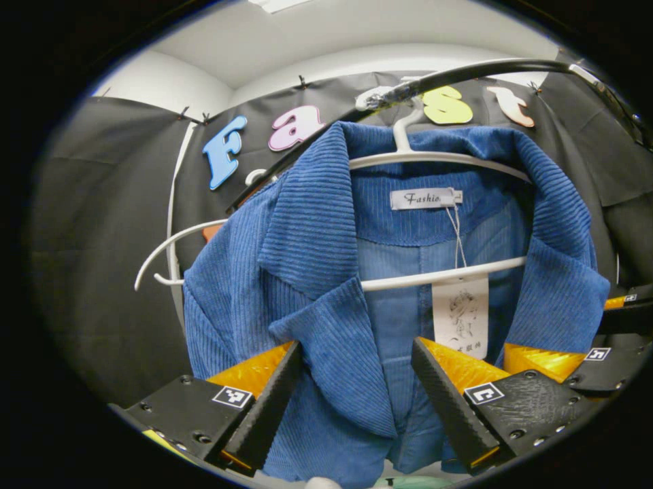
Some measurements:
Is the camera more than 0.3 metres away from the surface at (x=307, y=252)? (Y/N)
N
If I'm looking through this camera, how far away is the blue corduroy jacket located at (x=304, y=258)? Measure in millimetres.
114 millimetres
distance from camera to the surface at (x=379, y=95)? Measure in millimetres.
134 millimetres
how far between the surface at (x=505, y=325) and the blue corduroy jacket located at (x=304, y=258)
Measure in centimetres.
15.2 centimetres
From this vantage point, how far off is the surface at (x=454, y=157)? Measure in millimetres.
118 millimetres
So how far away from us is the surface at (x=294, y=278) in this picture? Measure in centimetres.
11.3 centimetres
